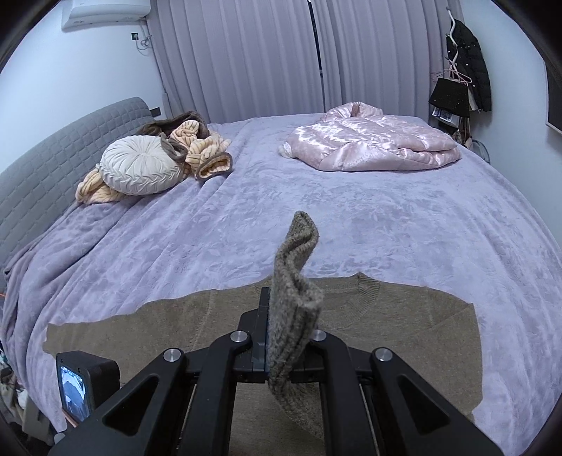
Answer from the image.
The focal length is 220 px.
Q1. I'd like the distance from the camera to the spot at pixel (447,280). (Unit: centimetres) Reply in plain English.
A1. It's roughly 25.8 cm from the lens.

Q2. Estimate depth: the round cream cushion. (Unit: centimetres) Reply in plain English.
A2. 59.6 cm or so.

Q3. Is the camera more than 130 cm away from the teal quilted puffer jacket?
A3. The camera can't see the teal quilted puffer jacket from here.

Q4. How far would I have to move to get from the spot at pixel (374,85) to the spot at pixel (345,72) in a straight line in centimetres? Reply in plain English.
A4. 24.3 cm

